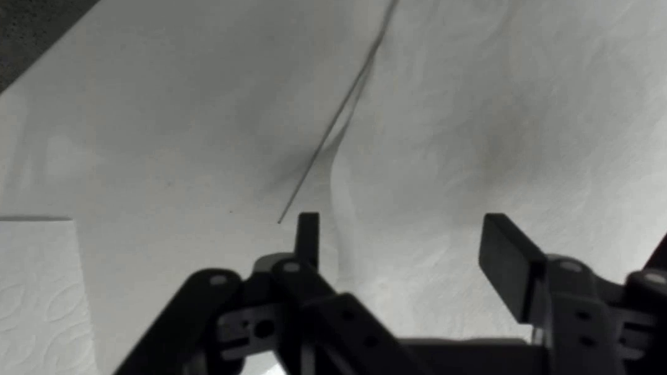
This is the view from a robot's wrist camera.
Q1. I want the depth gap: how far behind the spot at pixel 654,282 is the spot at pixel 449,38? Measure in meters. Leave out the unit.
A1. 0.067

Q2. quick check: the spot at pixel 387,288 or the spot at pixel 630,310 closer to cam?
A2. spot at pixel 630,310

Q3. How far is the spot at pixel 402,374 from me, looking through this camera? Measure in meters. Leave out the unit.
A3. 0.076

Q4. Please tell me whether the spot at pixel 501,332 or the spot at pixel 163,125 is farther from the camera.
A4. spot at pixel 501,332

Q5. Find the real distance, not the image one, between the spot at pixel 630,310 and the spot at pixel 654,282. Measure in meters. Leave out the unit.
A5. 0.009

